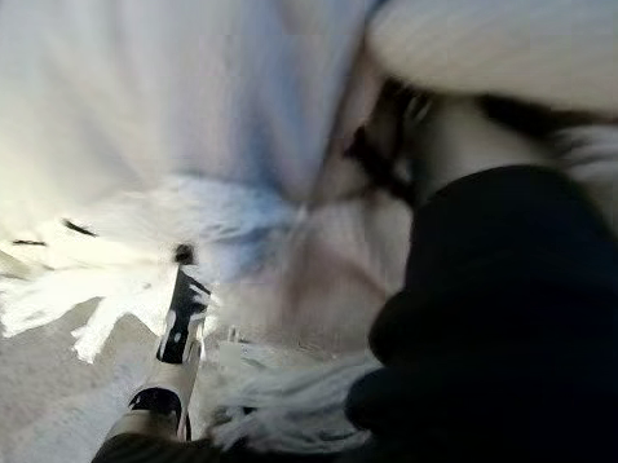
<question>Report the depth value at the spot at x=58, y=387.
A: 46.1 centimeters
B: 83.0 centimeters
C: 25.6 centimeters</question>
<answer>C: 25.6 centimeters</answer>
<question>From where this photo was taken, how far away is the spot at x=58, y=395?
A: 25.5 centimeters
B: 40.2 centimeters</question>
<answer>A: 25.5 centimeters</answer>
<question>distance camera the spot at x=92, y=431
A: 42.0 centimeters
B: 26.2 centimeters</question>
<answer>B: 26.2 centimeters</answer>
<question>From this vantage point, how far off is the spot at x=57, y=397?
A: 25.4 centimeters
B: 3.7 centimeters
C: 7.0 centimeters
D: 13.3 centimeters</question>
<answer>A: 25.4 centimeters</answer>
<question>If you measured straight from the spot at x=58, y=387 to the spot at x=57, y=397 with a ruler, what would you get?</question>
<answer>0.7 centimeters</answer>
